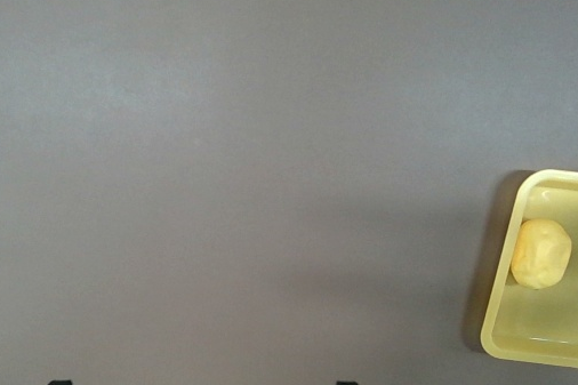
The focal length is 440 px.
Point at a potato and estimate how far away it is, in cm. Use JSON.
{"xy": [543, 249], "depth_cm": 55.4}
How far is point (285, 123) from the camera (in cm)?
58.1
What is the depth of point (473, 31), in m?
0.542
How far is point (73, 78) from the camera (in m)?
0.586
